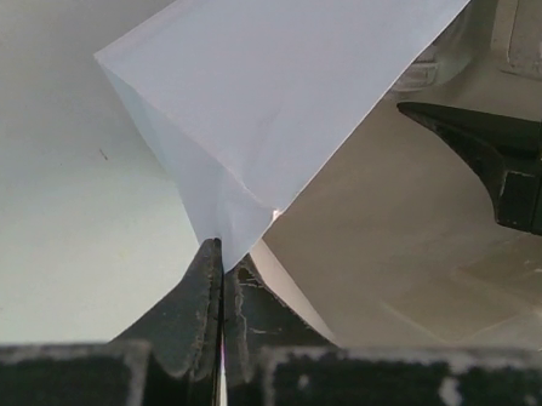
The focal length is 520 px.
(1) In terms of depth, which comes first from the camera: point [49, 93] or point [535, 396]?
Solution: point [535, 396]
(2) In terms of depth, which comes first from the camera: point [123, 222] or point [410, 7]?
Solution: point [410, 7]
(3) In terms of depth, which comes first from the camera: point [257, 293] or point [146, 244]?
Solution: point [257, 293]
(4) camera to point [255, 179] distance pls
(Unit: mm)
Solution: 129
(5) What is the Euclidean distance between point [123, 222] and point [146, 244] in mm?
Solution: 23
